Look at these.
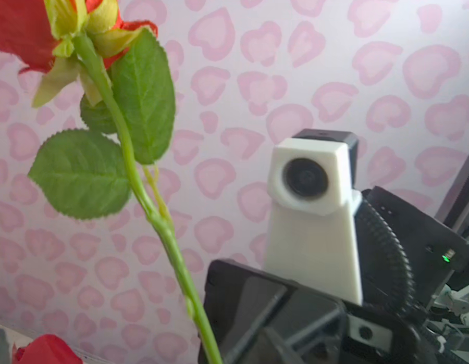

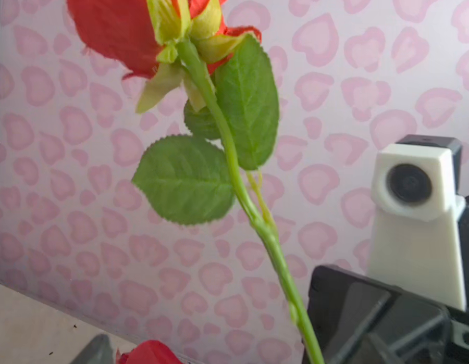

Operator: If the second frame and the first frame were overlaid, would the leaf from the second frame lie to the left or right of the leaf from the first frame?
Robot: right
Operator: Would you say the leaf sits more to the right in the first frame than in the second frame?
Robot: no
